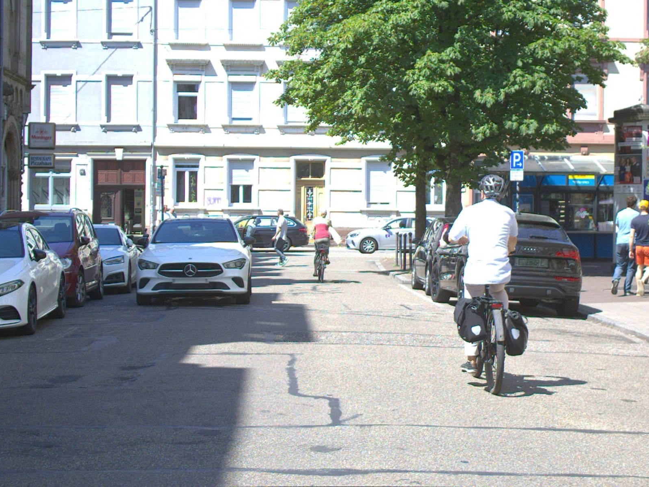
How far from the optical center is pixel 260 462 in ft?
27.3

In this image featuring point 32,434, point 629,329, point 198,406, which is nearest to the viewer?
point 32,434

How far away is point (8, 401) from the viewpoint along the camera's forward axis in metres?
11.3

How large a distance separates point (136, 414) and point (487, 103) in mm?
26977

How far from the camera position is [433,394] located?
11404 mm

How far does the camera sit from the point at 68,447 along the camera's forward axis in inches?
355

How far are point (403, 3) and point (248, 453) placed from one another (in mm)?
23547

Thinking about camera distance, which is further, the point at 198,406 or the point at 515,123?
the point at 515,123

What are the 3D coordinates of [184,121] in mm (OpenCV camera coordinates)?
(-6065, -5233, 60244)

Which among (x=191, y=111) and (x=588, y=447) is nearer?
(x=588, y=447)

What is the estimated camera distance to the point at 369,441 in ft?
30.1

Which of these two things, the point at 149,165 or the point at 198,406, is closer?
the point at 198,406

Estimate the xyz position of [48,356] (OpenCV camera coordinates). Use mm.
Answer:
(-2873, 1168, 14502)

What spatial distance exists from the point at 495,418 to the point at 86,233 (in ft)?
44.2

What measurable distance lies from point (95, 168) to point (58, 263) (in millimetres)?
42264

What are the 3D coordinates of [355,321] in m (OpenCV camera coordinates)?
(0.40, 1.02, 18.29)

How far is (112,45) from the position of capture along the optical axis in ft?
198

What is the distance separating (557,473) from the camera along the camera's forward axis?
322 inches

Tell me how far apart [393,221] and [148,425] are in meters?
50.9

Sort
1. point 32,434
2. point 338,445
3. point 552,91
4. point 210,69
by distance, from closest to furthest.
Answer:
point 338,445 → point 32,434 → point 552,91 → point 210,69

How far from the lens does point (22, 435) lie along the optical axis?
31.9 feet

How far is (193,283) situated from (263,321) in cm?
378

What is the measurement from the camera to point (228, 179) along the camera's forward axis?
60.5 meters
